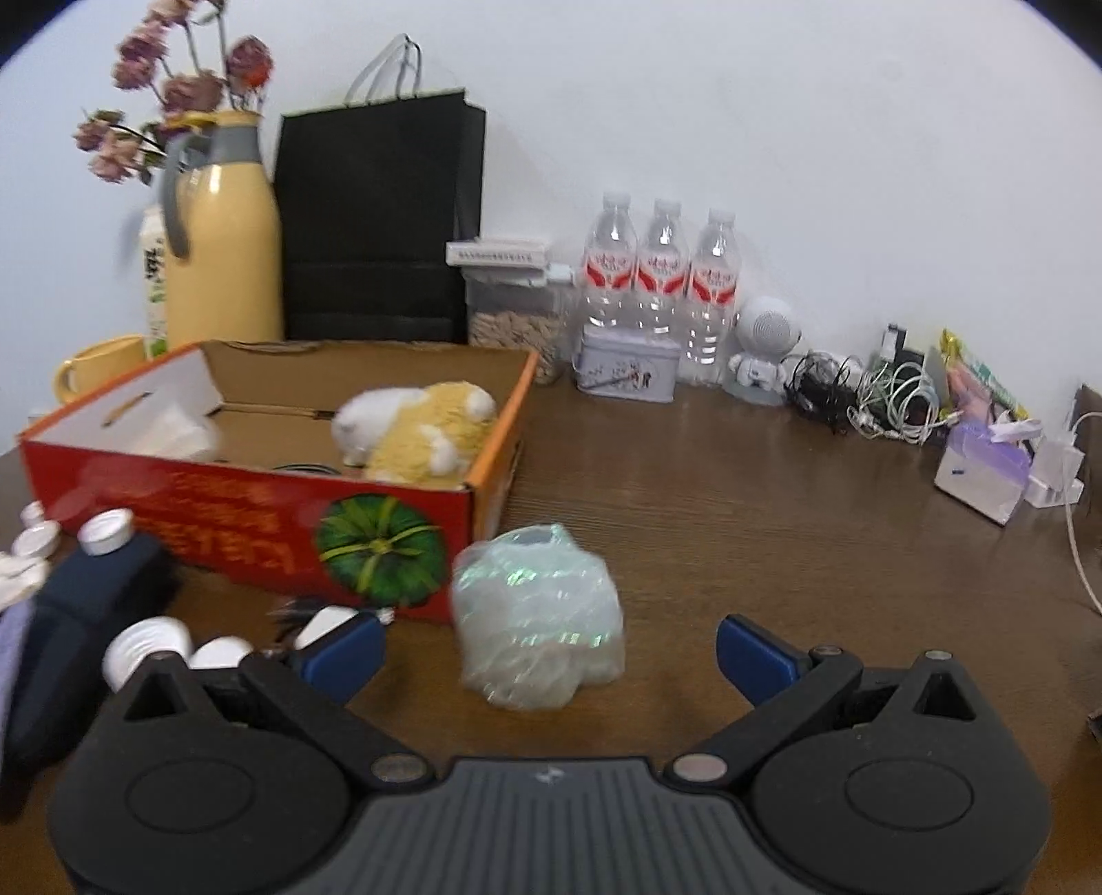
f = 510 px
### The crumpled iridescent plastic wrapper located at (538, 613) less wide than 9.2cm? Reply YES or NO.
YES.

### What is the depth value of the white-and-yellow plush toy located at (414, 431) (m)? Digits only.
0.266

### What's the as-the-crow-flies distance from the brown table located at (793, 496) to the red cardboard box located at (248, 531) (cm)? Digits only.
36.1

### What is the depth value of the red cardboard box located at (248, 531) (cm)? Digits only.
19.9

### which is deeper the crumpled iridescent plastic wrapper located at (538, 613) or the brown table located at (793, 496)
brown table

